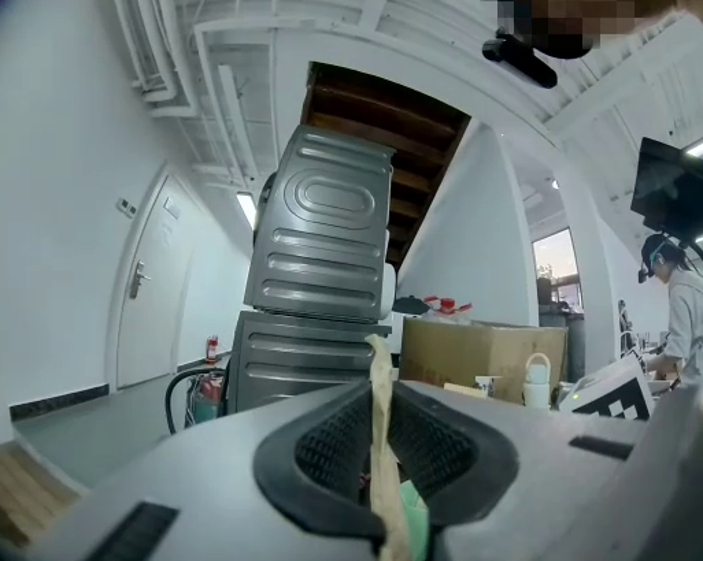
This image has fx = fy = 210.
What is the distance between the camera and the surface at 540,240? Roughly 2.74 m
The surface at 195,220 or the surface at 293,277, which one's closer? The surface at 293,277
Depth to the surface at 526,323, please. Roughly 0.82 m
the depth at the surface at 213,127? Roughly 1.45 m
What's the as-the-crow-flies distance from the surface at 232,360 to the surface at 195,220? Roughly 2.44 m
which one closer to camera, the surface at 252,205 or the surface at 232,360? The surface at 232,360
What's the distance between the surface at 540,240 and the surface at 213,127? Roughly 4.78 m
